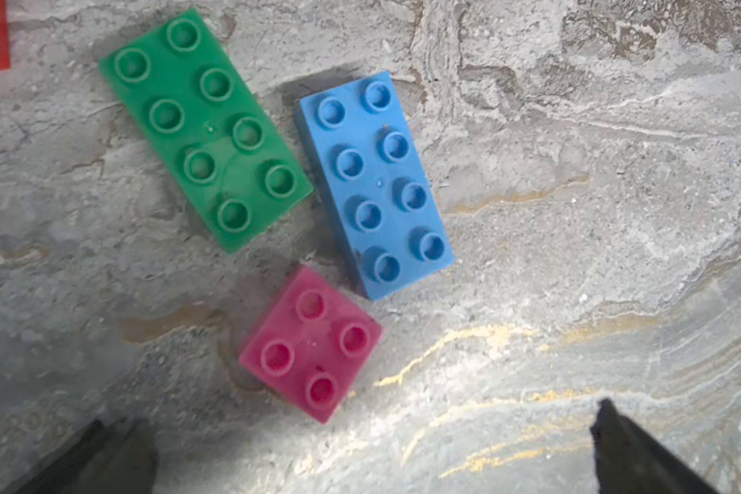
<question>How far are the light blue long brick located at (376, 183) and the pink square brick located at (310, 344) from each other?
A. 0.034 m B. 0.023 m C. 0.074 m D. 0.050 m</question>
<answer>D.</answer>
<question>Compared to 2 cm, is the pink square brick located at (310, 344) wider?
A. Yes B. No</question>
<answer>A.</answer>
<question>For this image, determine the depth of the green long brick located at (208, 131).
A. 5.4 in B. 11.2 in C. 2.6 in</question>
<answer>A.</answer>
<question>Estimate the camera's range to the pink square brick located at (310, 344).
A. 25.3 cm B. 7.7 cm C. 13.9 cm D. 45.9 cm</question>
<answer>C.</answer>
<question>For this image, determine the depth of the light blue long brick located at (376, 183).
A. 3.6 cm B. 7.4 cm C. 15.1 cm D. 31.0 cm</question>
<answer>C.</answer>
